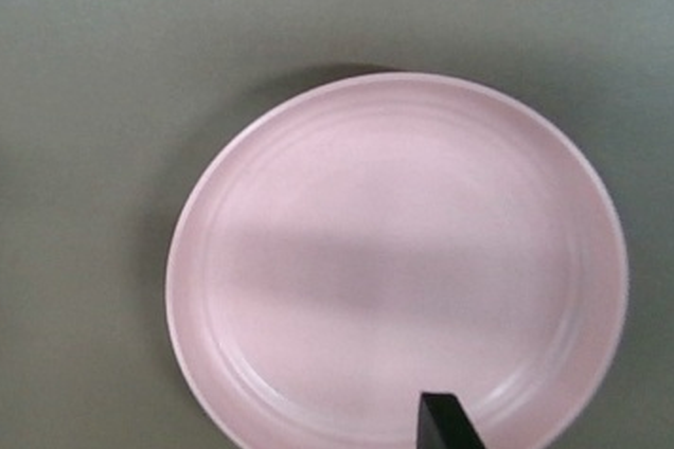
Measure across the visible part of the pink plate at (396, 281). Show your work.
True span ≈ 20.1 cm
Edge pixels: (175, 348), (618, 218)
Apparent span = √((618 - 175)² + (348 - 218)²) = 462 px
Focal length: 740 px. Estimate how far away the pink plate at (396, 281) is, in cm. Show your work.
Depth = focal length × true span / apparent span = 740 × 20.1 / 462 = 32.2 cm
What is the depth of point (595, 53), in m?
0.314
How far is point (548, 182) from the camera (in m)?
0.320
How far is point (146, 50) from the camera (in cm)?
32.0
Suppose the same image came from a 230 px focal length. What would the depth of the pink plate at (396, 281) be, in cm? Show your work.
Depth = focal length × true span / apparent span = 230 × 20.1 / 462 = 10.0 cm
